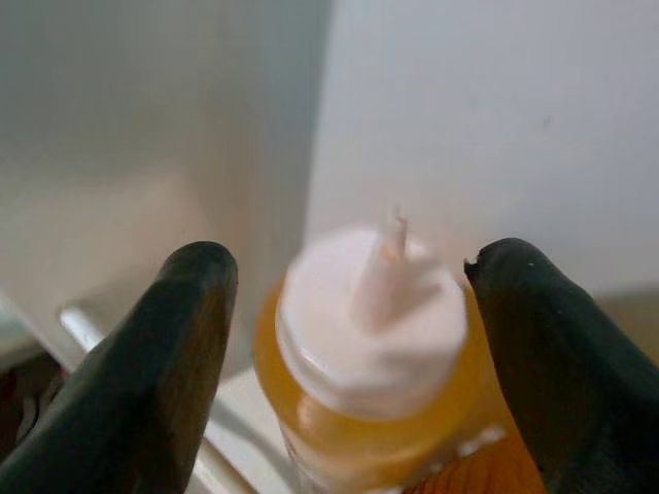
### Looking at this photo, what's the depth of the orange squeeze bottle at [371, 351]?
7.9 cm

### I'd like the distance from the camera to point [525, 296].
7.6 cm

### Can you estimate how far point [319, 367] is from the orange squeeze bottle at [371, 351]?
1.0 cm

### What is the direct line distance between point [434, 347] and point [522, 407]?
1.8 cm

### Give me the depth of point [434, 347].
8.0 cm

### Point [518, 419] is how far from the camera?
7.6 cm

### What's the distance to point [200, 296] from the camera position?
7.3 cm

### distance from camera to point [197, 275]?
7.8 cm

